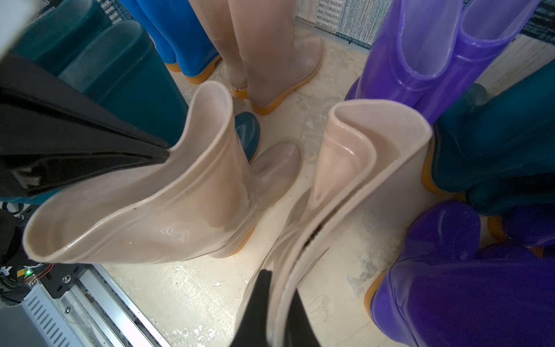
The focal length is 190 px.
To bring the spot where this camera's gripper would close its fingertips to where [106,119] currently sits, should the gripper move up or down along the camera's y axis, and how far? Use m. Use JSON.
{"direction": "up", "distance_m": 0.080}

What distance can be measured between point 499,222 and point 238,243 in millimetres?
443

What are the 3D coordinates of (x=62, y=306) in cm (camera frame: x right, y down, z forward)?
(-39.1, 23.1, 35.9)

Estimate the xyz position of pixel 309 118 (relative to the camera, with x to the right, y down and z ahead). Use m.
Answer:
(0.082, -0.116, 0.454)

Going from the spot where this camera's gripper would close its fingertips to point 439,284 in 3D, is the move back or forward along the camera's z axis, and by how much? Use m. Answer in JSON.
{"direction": "forward", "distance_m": 0.102}

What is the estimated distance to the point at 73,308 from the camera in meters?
0.357

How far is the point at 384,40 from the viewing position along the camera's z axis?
0.185m

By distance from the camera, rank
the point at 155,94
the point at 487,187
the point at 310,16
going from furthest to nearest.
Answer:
the point at 310,16, the point at 487,187, the point at 155,94

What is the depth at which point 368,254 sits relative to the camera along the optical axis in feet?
1.151

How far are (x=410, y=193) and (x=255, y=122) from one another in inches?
13.27

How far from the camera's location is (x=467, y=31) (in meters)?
0.155

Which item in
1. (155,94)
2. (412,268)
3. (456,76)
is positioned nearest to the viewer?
(456,76)

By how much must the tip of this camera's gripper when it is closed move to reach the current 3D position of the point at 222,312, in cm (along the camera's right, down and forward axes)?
(-9.1, 17.6, 24.3)

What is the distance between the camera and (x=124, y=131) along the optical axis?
126 millimetres

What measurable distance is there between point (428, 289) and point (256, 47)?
365 millimetres

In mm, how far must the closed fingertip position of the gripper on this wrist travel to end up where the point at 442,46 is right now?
200

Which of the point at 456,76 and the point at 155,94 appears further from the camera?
the point at 155,94

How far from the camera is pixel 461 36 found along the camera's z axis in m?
0.152

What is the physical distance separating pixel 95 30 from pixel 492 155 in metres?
0.495

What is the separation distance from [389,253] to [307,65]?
16.01 inches

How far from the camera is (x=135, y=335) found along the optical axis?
0.338 m

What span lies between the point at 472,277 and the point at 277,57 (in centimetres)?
37.5

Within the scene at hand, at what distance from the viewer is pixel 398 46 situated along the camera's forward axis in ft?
0.512

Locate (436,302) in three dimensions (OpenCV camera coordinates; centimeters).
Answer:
(15.5, 11.6, 18.6)

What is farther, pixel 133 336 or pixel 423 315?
pixel 133 336

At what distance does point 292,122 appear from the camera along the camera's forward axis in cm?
45.3

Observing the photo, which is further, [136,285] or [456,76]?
[136,285]
